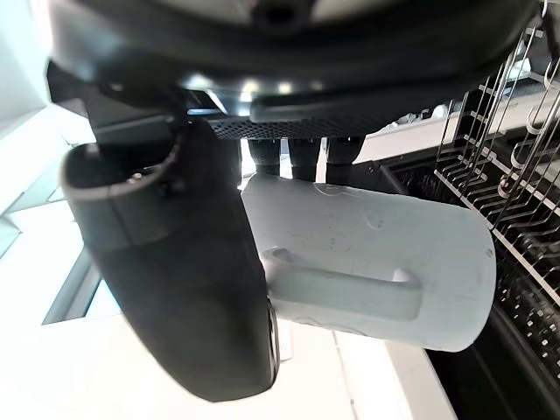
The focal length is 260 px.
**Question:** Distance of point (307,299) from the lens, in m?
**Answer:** 0.085 metres

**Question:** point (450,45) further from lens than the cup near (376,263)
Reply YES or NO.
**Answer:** NO

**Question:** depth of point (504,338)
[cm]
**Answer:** 30.8 centimetres

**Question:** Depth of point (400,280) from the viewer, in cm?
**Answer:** 8.7 centimetres

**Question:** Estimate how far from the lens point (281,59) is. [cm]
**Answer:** 4.4 centimetres

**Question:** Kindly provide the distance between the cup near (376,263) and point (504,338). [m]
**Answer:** 0.345 metres

